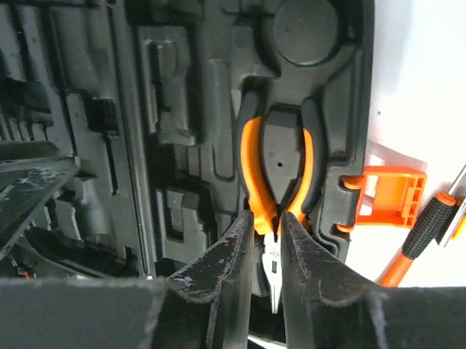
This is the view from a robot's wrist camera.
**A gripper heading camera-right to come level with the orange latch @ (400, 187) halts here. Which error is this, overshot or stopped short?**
Stopped short

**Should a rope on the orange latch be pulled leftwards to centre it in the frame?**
Yes

